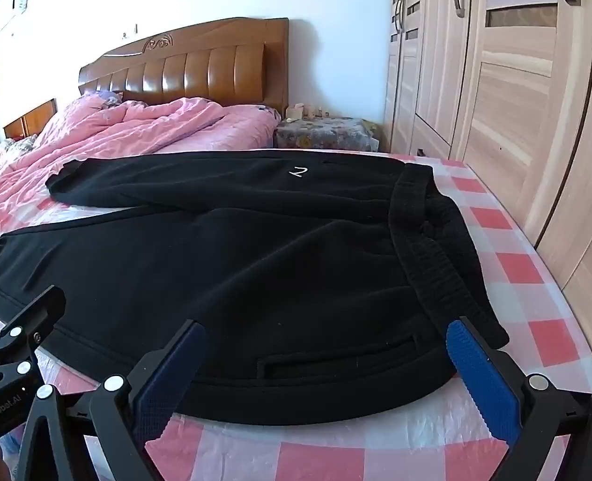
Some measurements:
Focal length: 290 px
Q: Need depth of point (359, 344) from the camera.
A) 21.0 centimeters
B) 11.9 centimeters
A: A
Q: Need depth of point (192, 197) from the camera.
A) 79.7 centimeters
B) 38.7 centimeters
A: B
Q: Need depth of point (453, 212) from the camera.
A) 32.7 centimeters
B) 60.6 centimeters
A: A
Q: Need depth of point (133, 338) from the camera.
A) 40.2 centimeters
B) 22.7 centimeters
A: B
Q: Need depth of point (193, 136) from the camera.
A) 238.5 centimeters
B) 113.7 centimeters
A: B
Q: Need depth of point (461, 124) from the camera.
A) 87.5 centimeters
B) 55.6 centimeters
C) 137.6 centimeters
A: B
